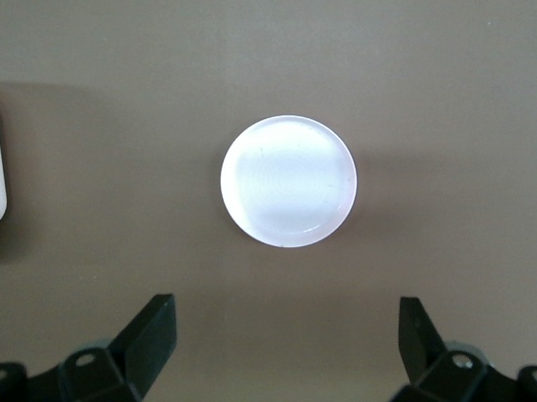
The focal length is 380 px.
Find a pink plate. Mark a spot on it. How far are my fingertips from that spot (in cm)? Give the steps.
Where the fingertips would meet: pixel (291, 306), depth ~ 16.4 cm
Pink plate: pixel (288, 180), depth ~ 53.7 cm
Forward = object depth - fingertip depth = 53.7 - 16.4 = 37.3 cm
Right of the fingertips ~ -2.9 cm
Down from the fingertips ~ -4.1 cm
Distance = sqrt(forward**2 + right**2 + down**2) = sqrt(37.3**2 + (-2.9)**2 + (-4.1)**2) = 37.6 cm
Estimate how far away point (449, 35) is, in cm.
50.7
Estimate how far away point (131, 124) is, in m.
0.520
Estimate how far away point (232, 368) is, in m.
0.596
